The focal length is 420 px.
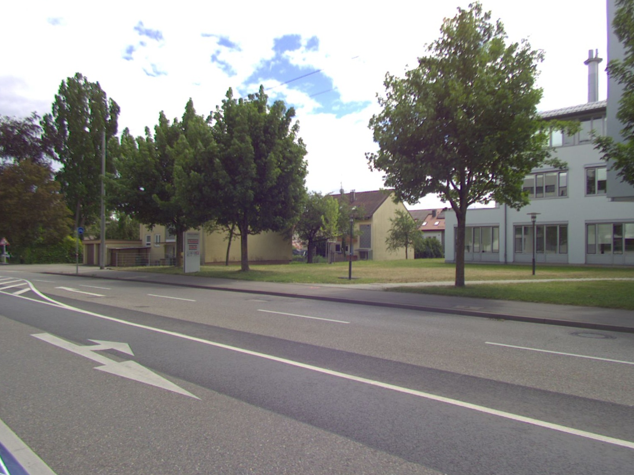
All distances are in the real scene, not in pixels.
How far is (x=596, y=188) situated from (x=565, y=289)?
24.9m

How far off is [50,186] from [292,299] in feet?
148

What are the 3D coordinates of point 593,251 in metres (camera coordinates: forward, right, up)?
(33.58, 22.44, -1.07)

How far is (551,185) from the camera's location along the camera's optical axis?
35735mm

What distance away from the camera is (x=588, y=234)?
2901cm

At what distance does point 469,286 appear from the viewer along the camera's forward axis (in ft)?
50.4

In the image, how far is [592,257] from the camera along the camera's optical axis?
28729 mm

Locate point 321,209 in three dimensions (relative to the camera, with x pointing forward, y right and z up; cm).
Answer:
(4044, 42, 258)

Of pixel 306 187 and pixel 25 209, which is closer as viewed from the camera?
pixel 306 187

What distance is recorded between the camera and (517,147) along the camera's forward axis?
13.4 meters

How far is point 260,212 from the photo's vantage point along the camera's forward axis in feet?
73.2

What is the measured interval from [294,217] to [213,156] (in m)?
5.50

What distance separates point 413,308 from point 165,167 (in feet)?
68.7

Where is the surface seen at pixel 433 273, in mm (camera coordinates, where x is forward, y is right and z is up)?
(21639, 6037, -1826)

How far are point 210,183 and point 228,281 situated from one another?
4.95 m

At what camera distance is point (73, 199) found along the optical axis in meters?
65.8

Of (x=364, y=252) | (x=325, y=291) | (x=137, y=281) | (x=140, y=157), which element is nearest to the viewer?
(x=325, y=291)

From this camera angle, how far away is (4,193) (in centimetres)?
4388

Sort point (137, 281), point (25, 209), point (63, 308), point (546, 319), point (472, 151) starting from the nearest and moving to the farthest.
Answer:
point (546, 319) < point (63, 308) < point (472, 151) < point (137, 281) < point (25, 209)

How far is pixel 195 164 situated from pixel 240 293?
845cm

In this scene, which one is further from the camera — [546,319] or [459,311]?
[459,311]

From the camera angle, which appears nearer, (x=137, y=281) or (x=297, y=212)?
(x=137, y=281)

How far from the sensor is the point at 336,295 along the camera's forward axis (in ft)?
46.3
